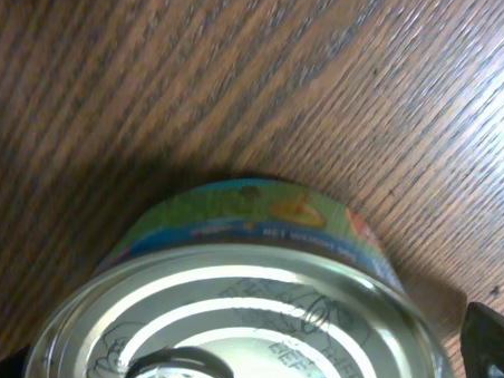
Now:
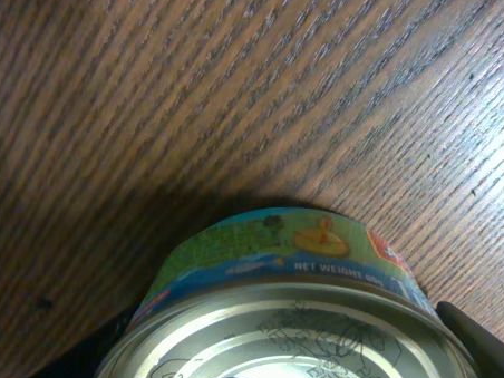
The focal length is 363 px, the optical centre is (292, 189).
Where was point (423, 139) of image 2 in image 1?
[331, 140]
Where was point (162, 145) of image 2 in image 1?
[64, 155]
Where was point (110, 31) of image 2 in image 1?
out of view
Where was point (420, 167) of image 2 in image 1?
[332, 169]
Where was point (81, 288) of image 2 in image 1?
[8, 297]
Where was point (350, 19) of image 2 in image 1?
[238, 17]
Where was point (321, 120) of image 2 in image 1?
[222, 124]
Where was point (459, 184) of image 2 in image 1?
[376, 184]
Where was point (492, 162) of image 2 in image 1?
[408, 160]
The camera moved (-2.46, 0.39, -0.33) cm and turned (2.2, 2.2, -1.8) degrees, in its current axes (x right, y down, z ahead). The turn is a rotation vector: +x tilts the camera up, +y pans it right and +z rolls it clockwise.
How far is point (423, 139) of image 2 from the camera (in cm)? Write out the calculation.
In image 1: (331, 140)
Lens distortion: small
Without the rotation = (331, 140) rotated by (-2.2, -2.2, 1.8) degrees = (318, 155)
Disparity in x = 318 - 423 = -105 px
Pixels from centre = 318 - 292 = 26 px
Depth = (focal length × move right - pixels from centre × move ahead) / disparity = (363 × (-2.46) - 26 × (-0.33)) / (-105) = (-892.98 - (-8.58)) / (-105) = -884.4 / (-105) = 8.4 cm
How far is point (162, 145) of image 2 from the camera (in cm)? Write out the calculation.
In image 1: (64, 155)
Lens distortion: small
Without the rotation = (64, 155) rotated by (-2.2, -2.2, 1.8) degrees = (46, 161)
Disparity in x = 46 - 162 = -116 px
Pixels from centre = 46 - 292 = -246 px
Depth = (focal length × move right - pixels from centre × move ahead) / disparity = (363 × (-2.46) - (-246) × (-0.33)) / (-116) = (-892.98 - 81.18) / (-116) = -974.16 / (-116) = 8.4 cm
